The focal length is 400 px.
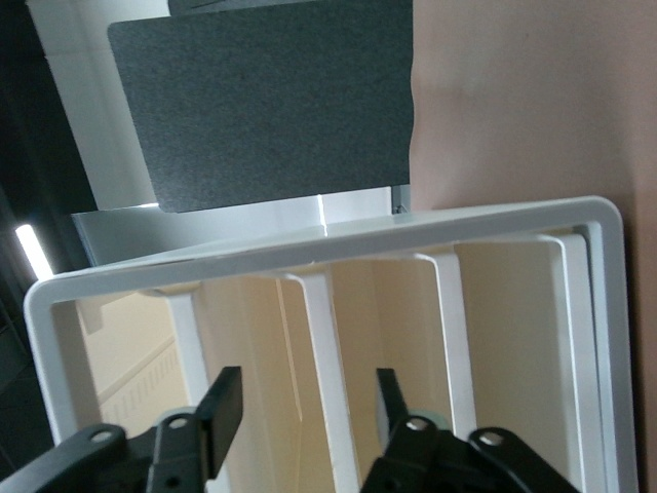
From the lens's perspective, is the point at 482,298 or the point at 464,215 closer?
the point at 464,215

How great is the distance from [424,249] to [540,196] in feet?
0.41

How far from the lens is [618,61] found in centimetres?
18.9

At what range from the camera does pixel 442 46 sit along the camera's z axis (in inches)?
16.28

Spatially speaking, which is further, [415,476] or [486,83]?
[486,83]

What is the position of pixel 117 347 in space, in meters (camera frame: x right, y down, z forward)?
(-0.129, 0.058, 0.238)

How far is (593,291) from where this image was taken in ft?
0.66

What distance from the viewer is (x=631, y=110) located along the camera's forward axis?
7.28 inches

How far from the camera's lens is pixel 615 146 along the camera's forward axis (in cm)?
19.7

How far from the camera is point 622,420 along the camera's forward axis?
0.665ft

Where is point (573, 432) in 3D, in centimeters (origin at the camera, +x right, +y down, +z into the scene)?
(13.9, 10.5, 22.7)

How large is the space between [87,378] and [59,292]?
50 mm

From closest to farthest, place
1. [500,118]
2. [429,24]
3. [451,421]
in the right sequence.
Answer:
[451,421] → [500,118] → [429,24]

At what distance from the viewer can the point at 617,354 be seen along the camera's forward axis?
0.20m

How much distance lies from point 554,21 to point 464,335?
0.19m

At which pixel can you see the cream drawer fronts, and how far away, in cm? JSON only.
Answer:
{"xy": [503, 329], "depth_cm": 25.8}

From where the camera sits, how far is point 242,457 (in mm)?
238

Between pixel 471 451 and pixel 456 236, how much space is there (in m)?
0.11

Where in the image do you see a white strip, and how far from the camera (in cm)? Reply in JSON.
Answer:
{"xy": [323, 350], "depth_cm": 20.1}
